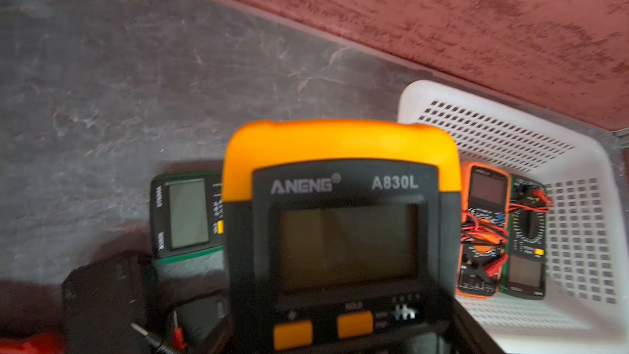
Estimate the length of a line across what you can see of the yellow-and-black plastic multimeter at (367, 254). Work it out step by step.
Physical size ≈ 6.7 cm
Edges: (225, 256), (457, 254)
Size in the image = sqrt((457 - 225)^2 + (256 - 254)^2) = 232 px
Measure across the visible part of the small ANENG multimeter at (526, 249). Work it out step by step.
Physical size ≈ 16.8 cm
Edges: (521, 297), (534, 180)
Size in the image = sqrt((534 - 521)^2 + (297 - 180)^2) = 118 px
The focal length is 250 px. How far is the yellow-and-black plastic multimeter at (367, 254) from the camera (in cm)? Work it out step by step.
Distance from the camera = focal length * physical size / size in the image = 250 * 6.7 / 232 = 7.2 cm
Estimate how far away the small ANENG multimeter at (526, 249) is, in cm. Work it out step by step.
Distance from the camera = focal length * physical size / size in the image = 250 * 16.8 / 118 = 35.6 cm
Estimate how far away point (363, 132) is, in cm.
7.0
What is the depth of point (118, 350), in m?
0.201
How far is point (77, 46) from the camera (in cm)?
28.8
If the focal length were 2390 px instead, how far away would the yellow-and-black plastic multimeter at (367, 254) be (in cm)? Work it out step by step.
Distance from the camera = focal length * physical size / size in the image = 2390 * 6.7 / 232 = 69.0 cm
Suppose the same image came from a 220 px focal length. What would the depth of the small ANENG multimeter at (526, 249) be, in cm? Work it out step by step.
Distance from the camera = focal length * physical size / size in the image = 220 * 16.8 / 118 = 31.3 cm
